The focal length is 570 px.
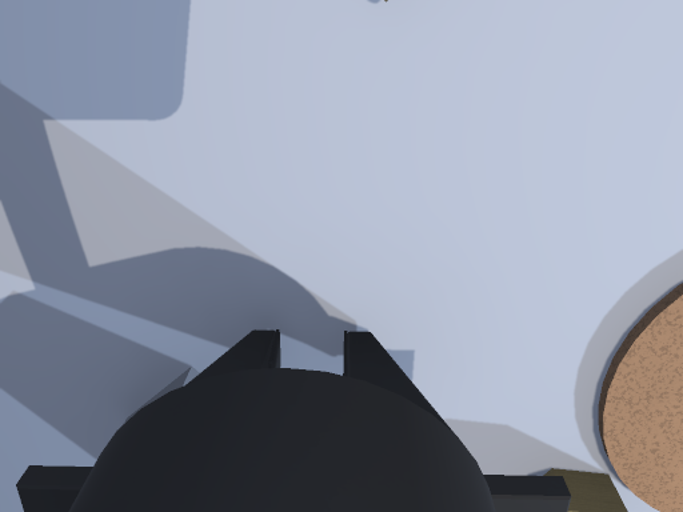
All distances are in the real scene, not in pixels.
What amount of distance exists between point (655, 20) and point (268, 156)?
9.5 cm

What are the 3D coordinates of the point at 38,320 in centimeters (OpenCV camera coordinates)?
(-8.9, 1.9, 16.8)

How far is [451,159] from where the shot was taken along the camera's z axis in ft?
0.472

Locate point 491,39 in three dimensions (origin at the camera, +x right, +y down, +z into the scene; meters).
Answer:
(0.035, -0.050, 0.132)

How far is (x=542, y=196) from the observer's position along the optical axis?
147 millimetres

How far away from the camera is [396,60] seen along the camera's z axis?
0.134 metres

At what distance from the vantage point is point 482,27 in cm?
13.1

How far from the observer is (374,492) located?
0.073 meters

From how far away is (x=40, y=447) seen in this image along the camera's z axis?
0.617 feet

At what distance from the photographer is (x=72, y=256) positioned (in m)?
0.159

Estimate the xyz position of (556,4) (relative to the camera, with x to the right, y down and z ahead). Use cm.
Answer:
(4.8, -5.6, 12.8)

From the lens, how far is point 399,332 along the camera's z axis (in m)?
0.165

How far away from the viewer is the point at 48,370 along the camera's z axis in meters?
0.175
